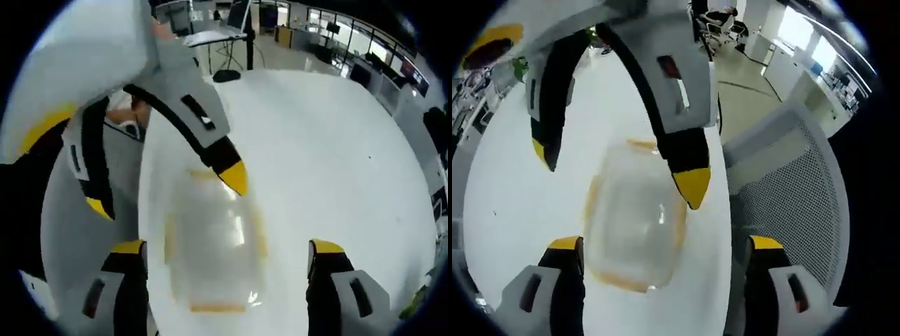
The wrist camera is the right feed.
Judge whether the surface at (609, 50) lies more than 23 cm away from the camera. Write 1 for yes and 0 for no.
1
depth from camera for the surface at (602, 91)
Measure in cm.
34 cm
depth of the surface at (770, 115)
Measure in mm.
191 mm
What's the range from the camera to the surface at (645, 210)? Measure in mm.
227 mm
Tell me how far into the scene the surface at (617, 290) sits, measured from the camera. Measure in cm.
17 cm
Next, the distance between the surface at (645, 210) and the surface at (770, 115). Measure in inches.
10 in
